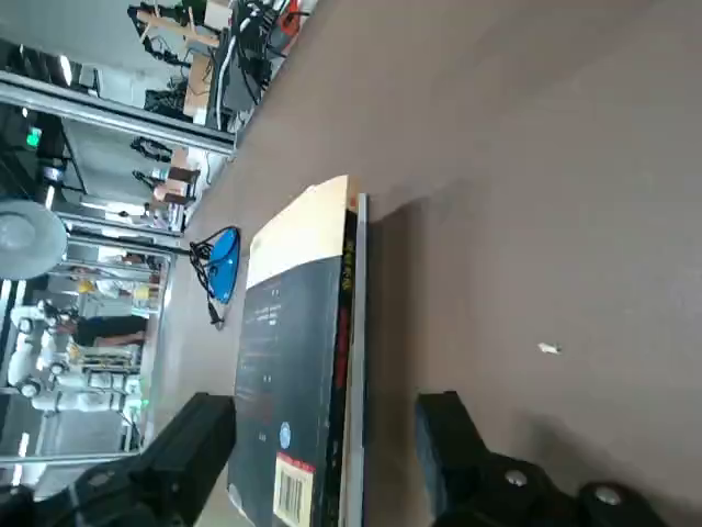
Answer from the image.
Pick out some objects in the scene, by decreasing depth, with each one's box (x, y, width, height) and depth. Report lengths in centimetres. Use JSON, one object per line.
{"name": "blue disc", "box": [207, 228, 32, 76], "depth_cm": 74.2}
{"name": "black book", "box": [228, 176, 130, 351], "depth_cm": 23.8}

